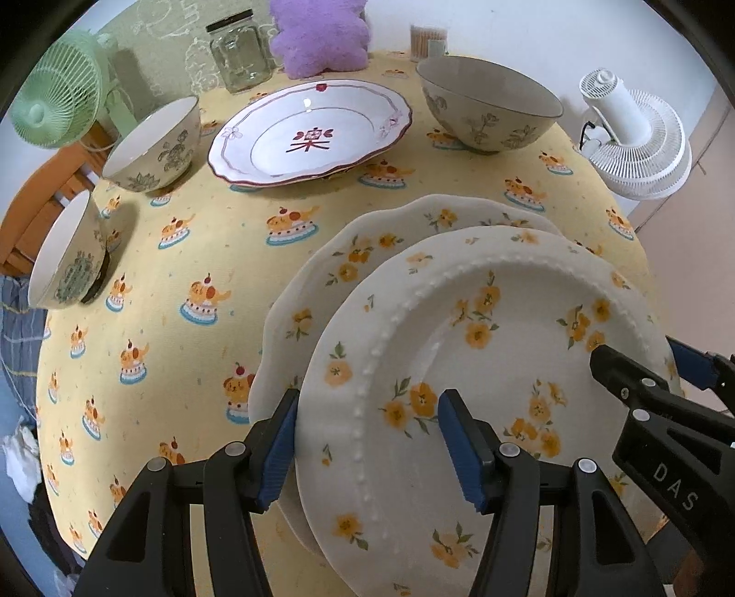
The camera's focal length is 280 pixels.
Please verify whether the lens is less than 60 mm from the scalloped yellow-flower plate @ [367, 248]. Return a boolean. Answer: false
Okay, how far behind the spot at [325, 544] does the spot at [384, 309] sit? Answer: 39 mm
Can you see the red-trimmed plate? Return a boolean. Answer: true
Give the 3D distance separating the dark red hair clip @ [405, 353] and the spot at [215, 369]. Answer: not visible
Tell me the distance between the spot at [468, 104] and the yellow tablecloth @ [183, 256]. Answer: 239 mm
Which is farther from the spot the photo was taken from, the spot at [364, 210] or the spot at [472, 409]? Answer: the spot at [364, 210]
